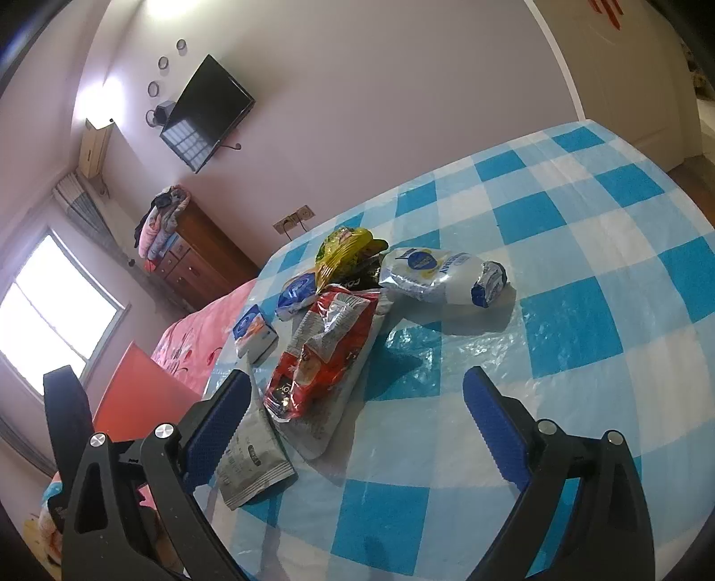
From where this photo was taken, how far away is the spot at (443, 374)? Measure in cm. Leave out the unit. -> 16.3
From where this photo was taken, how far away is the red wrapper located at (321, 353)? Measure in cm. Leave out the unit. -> 18.5
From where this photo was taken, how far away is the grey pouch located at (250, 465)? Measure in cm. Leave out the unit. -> 17.8
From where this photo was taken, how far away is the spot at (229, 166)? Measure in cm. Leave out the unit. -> 148.6
